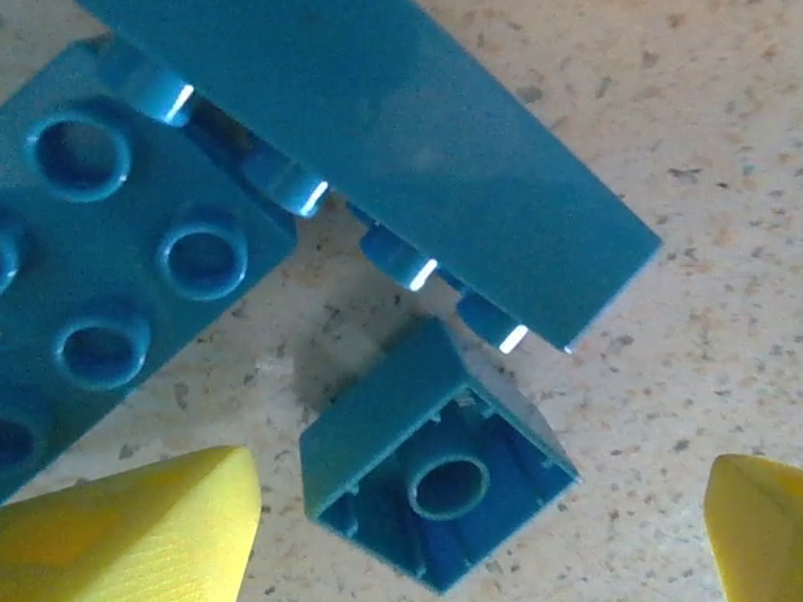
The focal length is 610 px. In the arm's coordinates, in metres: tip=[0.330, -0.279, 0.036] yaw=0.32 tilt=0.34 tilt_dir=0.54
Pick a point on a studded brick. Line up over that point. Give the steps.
Studded brick: pixel (91, 262)
Spot straight below the gripper: (475, 472)
Gap right in the image ~ -0.045 m
Gap up in the image ~ 0.042 m
Image right, in the arm's axes = (cos(yaw), sin(yaw)) = (cos(0.32), sin(0.32)) = (0.949, 0.315)
Image up, in the arm's axes = (-sin(yaw), cos(yaw)) = (-0.315, 0.949)
Move = gap right * image right + gap up * image up = -0.045 * (0.949, 0.315) + 0.042 * (-0.315, 0.949) = (-0.056, 0.026) m
Target = tip + move = (0.330, -0.279) + (-0.056, 0.026) = (0.274, -0.253) m
Distance to move = sqrt((-0.056)**2 + 0.026**2) = 0.062 m
Lined up before the move (within 0.02 m)? 0.062 >= 0.02, so no
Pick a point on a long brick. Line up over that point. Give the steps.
Long brick: pixel (371, 114)
Spot straight below the gripper: (475, 472)
Gap right in the image ~ -0.014 m
Gap up in the image ~ 0.057 m
Image right, in the arm's axes = (cos(yaw), sin(yaw)) = (cos(0.32), sin(0.32)) = (0.949, 0.315)
Image up, in the arm's axes = (-sin(yaw), cos(yaw)) = (-0.315, 0.949)
Move = gap right * image right + gap up * image up = -0.014 * (0.949, 0.315) + 0.057 * (-0.315, 0.949) = (-0.031, 0.050) m
Target = tip + move = (0.330, -0.279) + (-0.031, 0.050) = (0.299, -0.229) m
Distance to move = sqrt((-0.031)**2 + 0.050**2) = 0.059 m
Lined up before the move (within 0.02 m)? 0.059 >= 0.02, so no
